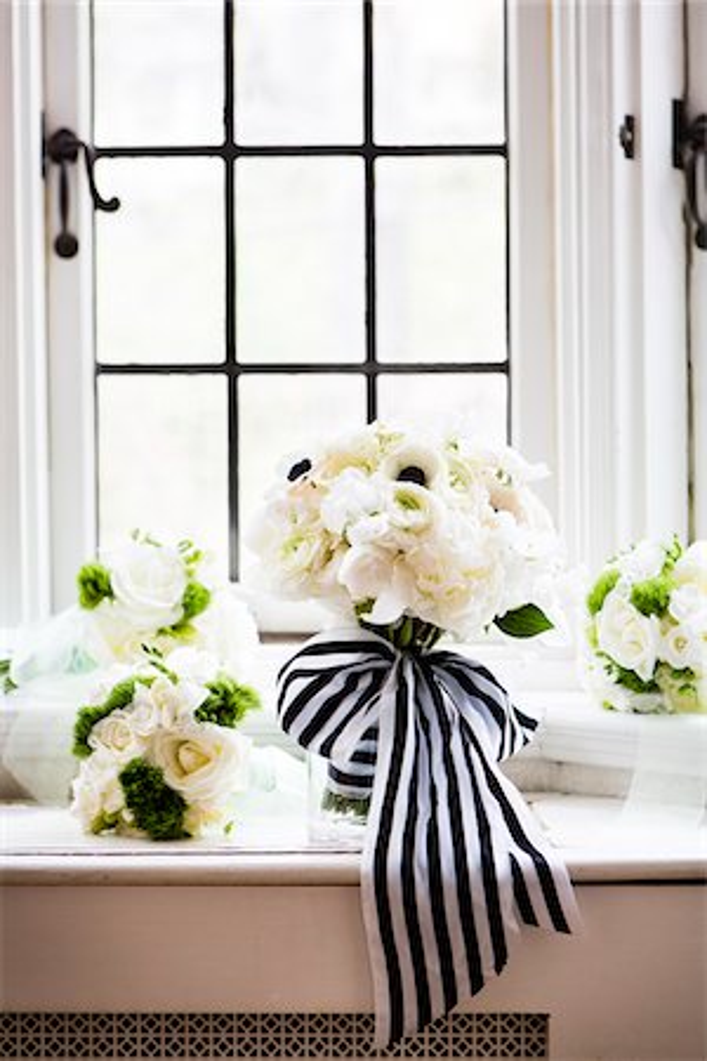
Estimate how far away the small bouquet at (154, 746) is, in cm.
225.1
